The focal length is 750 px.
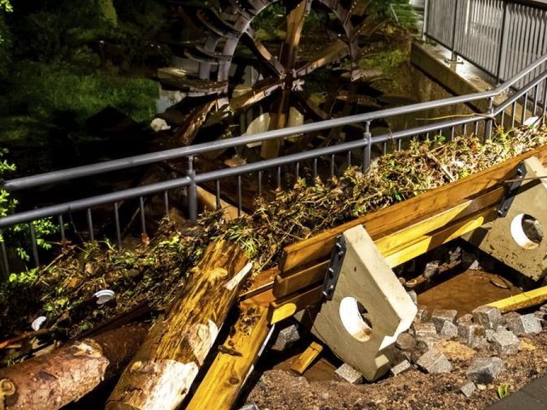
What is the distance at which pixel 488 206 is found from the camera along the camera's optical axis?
5.52 m

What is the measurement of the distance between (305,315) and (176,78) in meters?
5.52

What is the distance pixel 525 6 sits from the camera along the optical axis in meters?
8.89

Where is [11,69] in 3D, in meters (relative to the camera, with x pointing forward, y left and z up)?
(15.17, 5.14, 2.69)

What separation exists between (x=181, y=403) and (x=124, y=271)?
1043 millimetres

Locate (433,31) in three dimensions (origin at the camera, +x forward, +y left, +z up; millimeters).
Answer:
(13845, -3007, 3262)

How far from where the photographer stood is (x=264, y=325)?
4225 mm

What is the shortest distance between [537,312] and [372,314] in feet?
5.29

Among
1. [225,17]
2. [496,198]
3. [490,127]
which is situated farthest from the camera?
[225,17]

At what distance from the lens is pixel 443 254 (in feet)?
20.1

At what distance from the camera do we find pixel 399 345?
15.2ft

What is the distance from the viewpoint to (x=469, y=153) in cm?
600

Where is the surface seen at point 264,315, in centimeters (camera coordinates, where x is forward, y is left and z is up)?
(424, 5, -63)

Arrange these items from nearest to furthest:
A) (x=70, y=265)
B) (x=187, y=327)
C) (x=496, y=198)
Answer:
(x=187, y=327) < (x=70, y=265) < (x=496, y=198)

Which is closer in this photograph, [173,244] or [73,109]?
[173,244]

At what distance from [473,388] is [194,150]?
2.22m

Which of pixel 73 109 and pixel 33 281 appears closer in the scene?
pixel 33 281

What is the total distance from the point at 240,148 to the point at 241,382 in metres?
7.47

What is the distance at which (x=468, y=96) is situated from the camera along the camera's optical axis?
6.08 metres

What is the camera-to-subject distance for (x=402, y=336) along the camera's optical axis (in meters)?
4.70

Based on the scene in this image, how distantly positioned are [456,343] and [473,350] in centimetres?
12

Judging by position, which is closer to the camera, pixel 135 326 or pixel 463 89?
pixel 135 326

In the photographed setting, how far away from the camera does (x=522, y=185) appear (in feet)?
17.9
